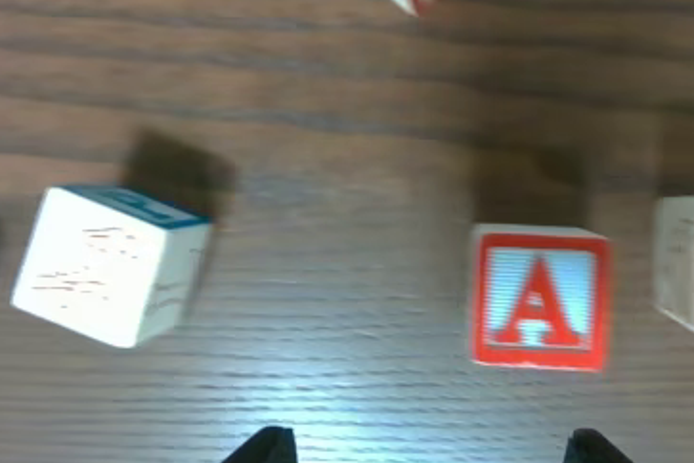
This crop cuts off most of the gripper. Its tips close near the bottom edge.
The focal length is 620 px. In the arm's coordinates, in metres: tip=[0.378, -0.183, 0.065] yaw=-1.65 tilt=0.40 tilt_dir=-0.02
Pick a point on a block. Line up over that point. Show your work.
Block: at (538, 299)
Going straight down, the gripper lands at: (427, 347)
Error right in the picture ≈ 0.025 m
Error up in the picture ≈ 0.018 m
Picture right, in the arm's axes = (cos(yaw), sin(yaw)) = (cos(-1.65), sin(-1.65)) = (-0.079, -0.997)
Picture up, in the arm's axes = (-sin(yaw), cos(yaw)) = (0.997, -0.079)
Move = error right × picture right + error up × picture up = 0.025 × (-0.079, -0.997) + 0.018 × (0.997, -0.079) = (0.016, -0.026) m
Goal = tip + move = (0.378, -0.183) + (0.016, -0.026) = (0.394, -0.209) m
Distance to move = √(0.016² + (-0.026)²) = 0.031 m
Already lined up (within 0.02 m)? 0.031 ≥ 0.02, so no
